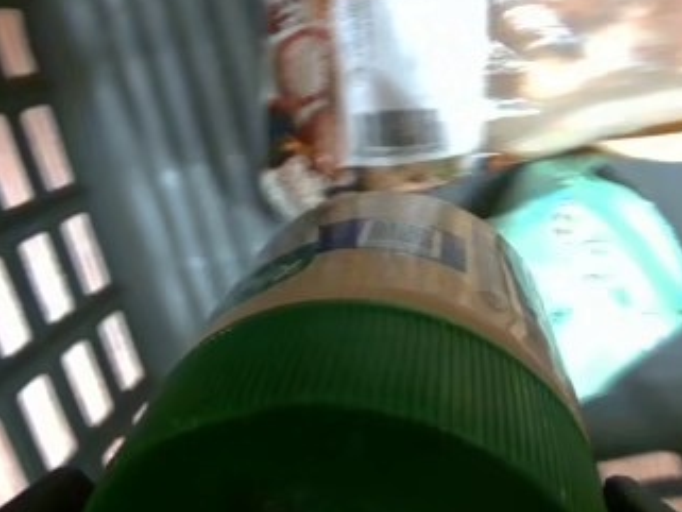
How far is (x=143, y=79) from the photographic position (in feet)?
0.748

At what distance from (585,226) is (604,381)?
5.1cm

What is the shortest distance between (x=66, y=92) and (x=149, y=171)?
0.036 metres

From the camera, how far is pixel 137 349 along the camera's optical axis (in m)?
0.243

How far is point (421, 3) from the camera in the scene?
7.25 inches

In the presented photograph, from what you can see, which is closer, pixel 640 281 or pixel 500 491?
pixel 500 491

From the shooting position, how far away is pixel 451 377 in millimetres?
77

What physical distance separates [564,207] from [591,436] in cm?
9.2

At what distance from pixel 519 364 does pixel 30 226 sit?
16.0 cm

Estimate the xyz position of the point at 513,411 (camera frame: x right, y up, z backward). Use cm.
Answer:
(2.0, -1.8, -7.8)

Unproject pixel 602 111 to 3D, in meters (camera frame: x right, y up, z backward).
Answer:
(0.075, 0.041, -0.199)

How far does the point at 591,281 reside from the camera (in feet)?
0.700

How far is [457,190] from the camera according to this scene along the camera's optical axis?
22.2cm

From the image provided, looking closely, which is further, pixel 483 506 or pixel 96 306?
pixel 96 306

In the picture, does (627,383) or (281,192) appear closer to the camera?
(281,192)

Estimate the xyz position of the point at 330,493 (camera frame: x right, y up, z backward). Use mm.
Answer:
(-1, -26, -74)

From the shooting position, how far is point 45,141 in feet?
0.696

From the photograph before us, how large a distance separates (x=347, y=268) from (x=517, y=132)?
12.3 cm

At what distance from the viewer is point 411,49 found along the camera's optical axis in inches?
7.44

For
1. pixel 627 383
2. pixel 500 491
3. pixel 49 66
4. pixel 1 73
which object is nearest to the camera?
pixel 500 491

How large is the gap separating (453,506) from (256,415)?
0.076 feet

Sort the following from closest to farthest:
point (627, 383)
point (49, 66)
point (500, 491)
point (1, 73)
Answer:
point (500, 491)
point (1, 73)
point (49, 66)
point (627, 383)

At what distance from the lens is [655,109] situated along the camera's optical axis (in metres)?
0.199
